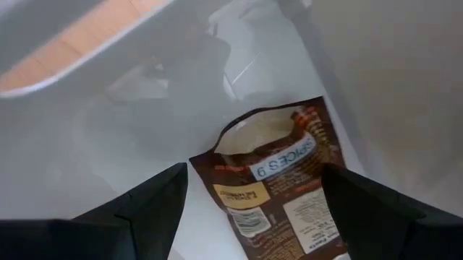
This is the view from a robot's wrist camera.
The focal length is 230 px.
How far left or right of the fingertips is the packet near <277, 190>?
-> right 1.1 cm
